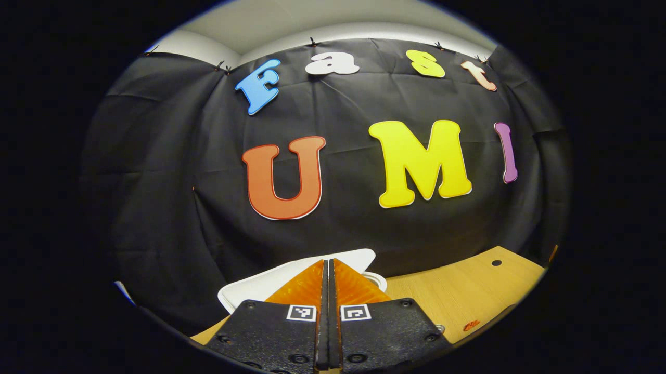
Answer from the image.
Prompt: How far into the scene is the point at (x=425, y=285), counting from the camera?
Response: about 423mm

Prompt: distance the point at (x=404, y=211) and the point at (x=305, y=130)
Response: about 431mm

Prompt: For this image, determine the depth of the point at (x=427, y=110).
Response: about 462mm

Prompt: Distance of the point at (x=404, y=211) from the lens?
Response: about 470mm

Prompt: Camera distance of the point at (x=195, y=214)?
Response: about 495mm

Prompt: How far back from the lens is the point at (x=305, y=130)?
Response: about 516mm

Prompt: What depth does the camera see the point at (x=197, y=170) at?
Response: about 519mm

